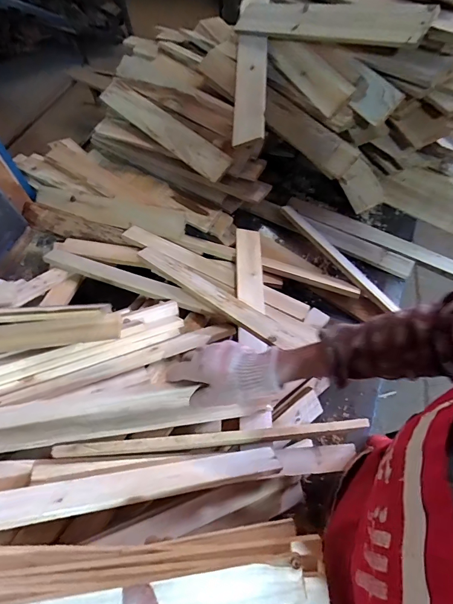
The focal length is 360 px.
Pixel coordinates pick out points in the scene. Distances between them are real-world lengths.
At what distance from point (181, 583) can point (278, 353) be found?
27.3 centimetres

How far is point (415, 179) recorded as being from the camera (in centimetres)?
93.9

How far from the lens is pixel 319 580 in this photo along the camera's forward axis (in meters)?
0.379

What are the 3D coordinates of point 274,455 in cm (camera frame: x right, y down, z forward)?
(7.3, 23.4, 55.2)

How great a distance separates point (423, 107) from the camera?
782mm

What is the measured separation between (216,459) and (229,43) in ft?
3.669

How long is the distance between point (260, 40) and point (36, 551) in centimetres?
112.3

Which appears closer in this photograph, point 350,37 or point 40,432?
point 40,432

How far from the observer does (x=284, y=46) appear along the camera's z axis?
889 mm

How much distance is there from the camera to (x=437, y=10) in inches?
25.51

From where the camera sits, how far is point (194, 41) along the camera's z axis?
1.222 metres

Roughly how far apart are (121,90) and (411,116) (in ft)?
2.575

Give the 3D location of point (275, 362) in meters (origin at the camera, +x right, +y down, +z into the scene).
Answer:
(0.066, 0.081, 0.485)

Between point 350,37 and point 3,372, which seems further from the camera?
point 350,37

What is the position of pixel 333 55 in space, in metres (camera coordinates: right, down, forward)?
(0.237, -0.549, 0.804)

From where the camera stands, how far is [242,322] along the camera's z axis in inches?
26.47

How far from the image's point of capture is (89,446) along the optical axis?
50.4cm

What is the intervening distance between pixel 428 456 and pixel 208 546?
0.933ft

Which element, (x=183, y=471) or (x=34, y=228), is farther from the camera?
(x=34, y=228)

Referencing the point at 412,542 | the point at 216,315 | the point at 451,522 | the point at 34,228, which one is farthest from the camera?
the point at 34,228

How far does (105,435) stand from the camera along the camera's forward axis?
0.515 meters

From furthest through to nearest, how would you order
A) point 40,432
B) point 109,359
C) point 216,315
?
point 216,315, point 109,359, point 40,432

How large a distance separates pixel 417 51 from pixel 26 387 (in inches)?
36.64
